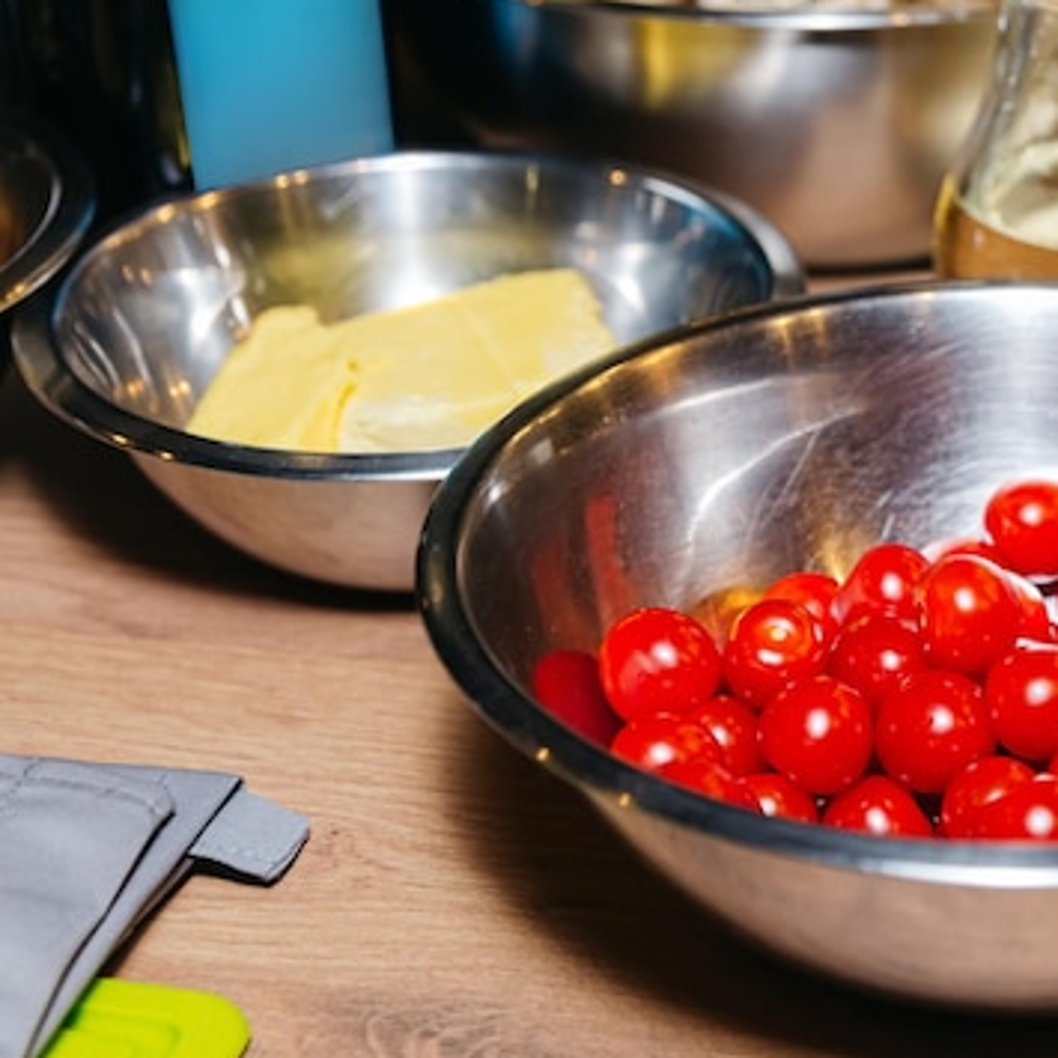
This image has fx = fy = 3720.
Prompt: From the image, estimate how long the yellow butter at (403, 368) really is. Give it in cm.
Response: Approximately 11.6 cm.

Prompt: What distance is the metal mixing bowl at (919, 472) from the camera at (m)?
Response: Somewhere near 0.948 m.

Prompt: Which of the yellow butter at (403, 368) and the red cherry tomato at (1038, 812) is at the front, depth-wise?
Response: The red cherry tomato is nearer.

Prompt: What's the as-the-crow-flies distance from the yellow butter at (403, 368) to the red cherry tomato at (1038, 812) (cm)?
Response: They're about 29.1 cm apart.

